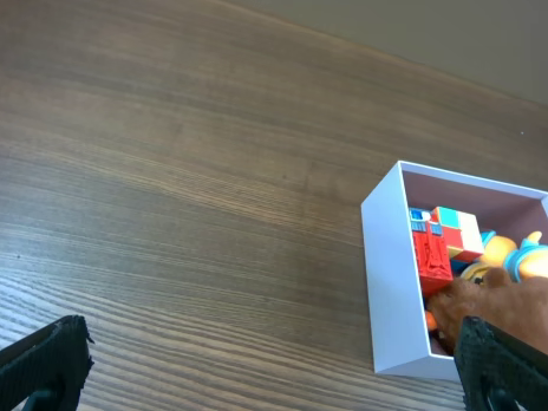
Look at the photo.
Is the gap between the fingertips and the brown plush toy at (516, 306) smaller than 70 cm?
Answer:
yes
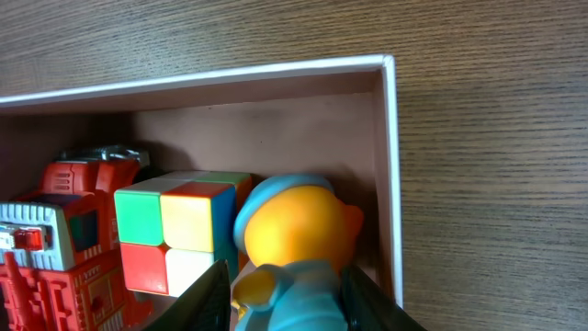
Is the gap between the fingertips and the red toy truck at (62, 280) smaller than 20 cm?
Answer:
yes
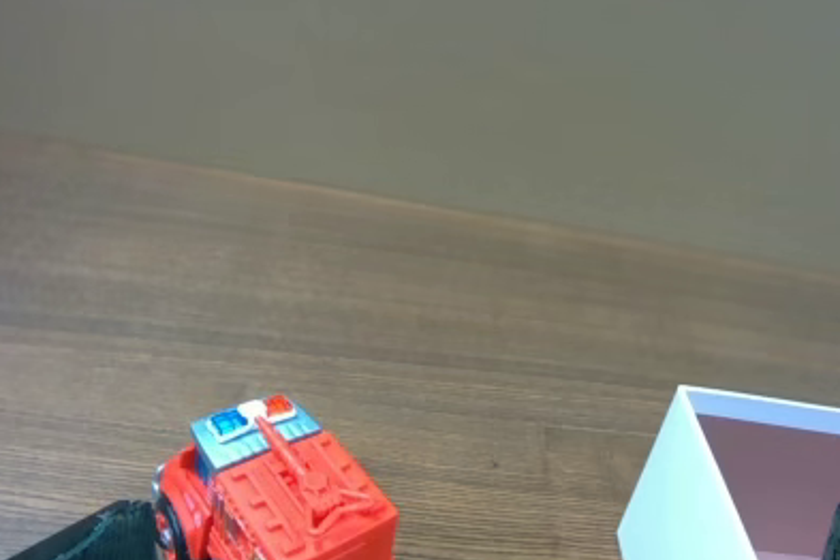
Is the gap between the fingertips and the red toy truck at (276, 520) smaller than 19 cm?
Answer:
yes
